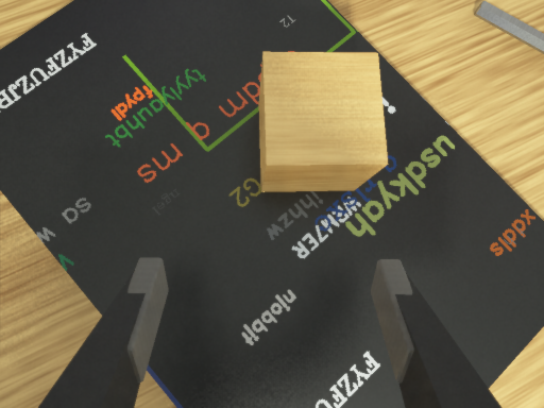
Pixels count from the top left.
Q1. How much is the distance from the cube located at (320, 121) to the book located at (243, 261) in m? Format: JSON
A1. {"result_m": 0.066}

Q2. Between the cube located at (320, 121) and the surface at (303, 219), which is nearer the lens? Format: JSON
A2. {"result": "cube located at (320, 121)"}

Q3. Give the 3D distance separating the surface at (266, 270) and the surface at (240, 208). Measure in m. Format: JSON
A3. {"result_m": 0.028}

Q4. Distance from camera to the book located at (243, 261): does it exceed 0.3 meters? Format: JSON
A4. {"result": false}

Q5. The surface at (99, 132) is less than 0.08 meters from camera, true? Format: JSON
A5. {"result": false}

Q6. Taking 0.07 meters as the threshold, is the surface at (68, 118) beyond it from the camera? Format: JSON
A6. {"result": true}

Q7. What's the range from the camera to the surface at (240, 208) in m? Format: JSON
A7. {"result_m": 0.165}

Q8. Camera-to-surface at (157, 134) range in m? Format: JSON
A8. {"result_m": 0.169}

